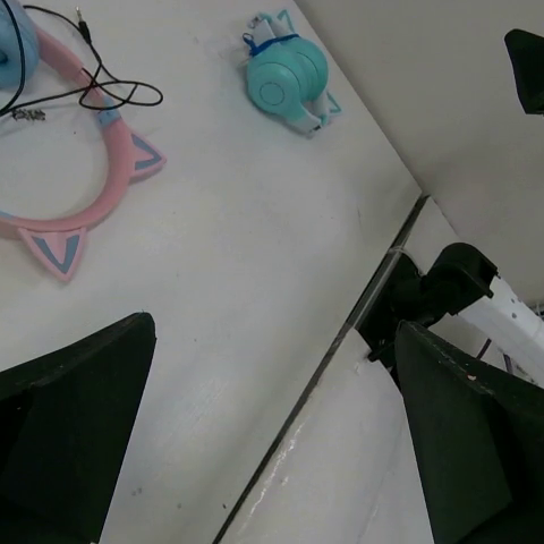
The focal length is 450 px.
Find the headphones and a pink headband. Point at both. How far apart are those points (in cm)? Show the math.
Headphones: at (286, 67), depth ≈ 55.6 cm
Pink headband: at (57, 240), depth ≈ 34.8 cm
Gap across the image ≈ 29.4 cm
Depth gap = 55.6 - 34.8 = 20.8 cm
Total distance = √(gap across the image² + depth gap²) = √(29.4² + 20.8²) = 36.0 cm
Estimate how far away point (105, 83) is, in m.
0.451
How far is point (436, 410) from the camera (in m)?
0.108
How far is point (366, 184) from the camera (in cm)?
73.3
